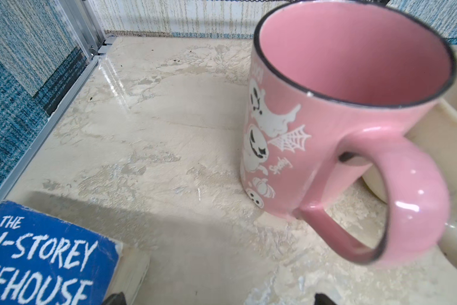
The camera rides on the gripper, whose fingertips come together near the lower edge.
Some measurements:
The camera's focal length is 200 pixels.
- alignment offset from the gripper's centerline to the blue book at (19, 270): Left 129 millimetres and down 25 millimetres
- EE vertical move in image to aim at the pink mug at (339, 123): Up
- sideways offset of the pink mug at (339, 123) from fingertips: Right 49 millimetres
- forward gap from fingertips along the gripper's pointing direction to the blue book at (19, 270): 30 millimetres
